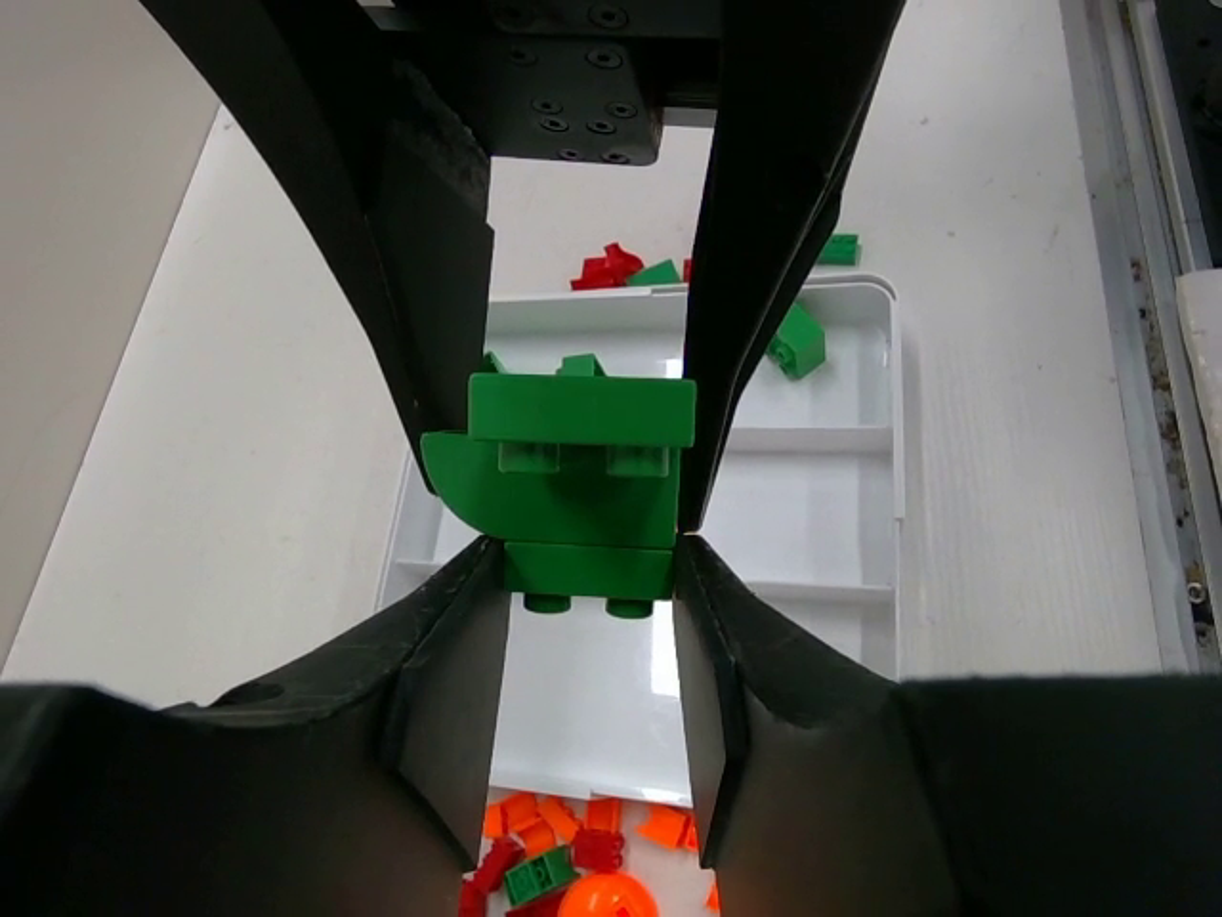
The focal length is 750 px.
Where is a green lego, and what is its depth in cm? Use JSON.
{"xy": [799, 344], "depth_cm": 39.1}
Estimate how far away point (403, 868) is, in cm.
7.7
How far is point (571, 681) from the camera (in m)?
0.39
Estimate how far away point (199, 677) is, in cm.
46.4
